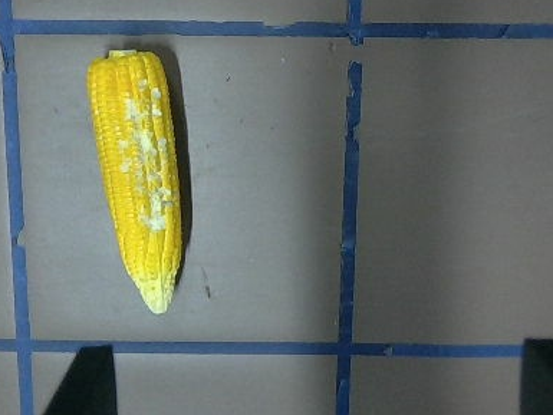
left or right from the jaws to the corn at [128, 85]:
Left.
gripper advance to level with the corn:
22 cm.
